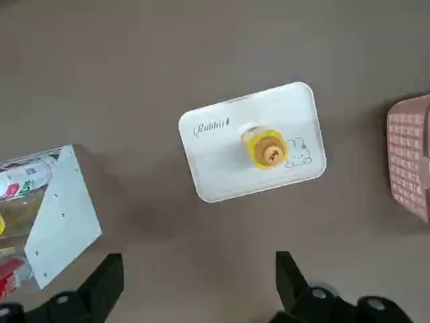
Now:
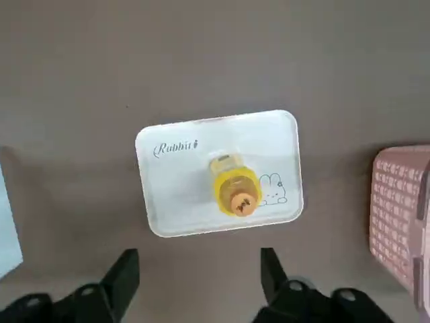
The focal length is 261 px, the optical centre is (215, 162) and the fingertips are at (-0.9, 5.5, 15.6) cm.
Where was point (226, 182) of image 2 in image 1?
[257, 143]
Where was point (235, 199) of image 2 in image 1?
[266, 152]
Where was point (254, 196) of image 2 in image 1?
[282, 149]
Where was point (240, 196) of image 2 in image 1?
[270, 149]
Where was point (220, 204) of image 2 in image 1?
[255, 161]
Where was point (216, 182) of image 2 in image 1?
[249, 146]
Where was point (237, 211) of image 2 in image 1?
[270, 161]
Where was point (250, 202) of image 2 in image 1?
[279, 152]
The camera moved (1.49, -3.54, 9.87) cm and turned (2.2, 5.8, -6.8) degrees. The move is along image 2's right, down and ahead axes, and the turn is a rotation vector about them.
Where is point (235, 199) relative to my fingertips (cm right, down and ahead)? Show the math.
In image 1: (266, 152)
Lens distortion: small
With the camera's turn undone = (266, 152) rotated by (-2.2, -5.8, 6.8) degrees = (239, 167)
Parallax in y = 167 - 199 = -32 px
Pixels from centre = 167 - 162 = 5 px
Depth = (focal length · move down - pixels from centre · move ahead) / parallax = (261 · (-3.54) - 5 · 9.87) / (-32) = (-923.94 - 49.35) / (-32) = -973.29 / (-32) = 30.4 cm
Right of the camera = (x - centre x) · depth / focal length = (235 - 215) · 30.4 / 261 = 2.3 cm
Down from the camera = (y - centre y) · depth / focal length = (199 - 162) · 30.4 / 261 = 4.3 cm
Offset = (right, down, depth) - fingertips = (2.3, 4.3, 30.4) - (-0.9, 5.5, 15.6) = (3.2, -1.2, 14.8) cm
If I closed now, would that point be between the fingertips? no
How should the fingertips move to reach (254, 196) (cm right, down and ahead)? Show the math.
In image 1: (282, 149)
Lens distortion: small
With the camera's turn undone = (282, 149) rotated by (-2.2, -5.8, 6.8) degrees = (255, 165)
Parallax in y = 165 - 196 = -31 px
Pixels from centre = 165 - 162 = 3 px
Depth = (focal length · move down - pixels from centre · move ahead) / parallax = (261 · (-3.54) - 3 · 9.87) / (-31) = (-923.94 - 29.61) / (-31) = -953.55 / (-31) = 30.8 cm
Right of the camera = (x - centre x) · depth / focal length = (254 - 215) · 30.8 / 261 = 4.6 cm
Down from the camera = (y - centre y) · depth / focal length = (196 - 162) · 30.8 / 261 = 4.0 cm
Offset = (right, down, depth) - fingertips = (4.6, 4.0, 30.8) - (-0.9, 5.5, 15.6) = (5.5, -1.5, 15.2) cm
If I closed now, would that point be between the fingertips? no
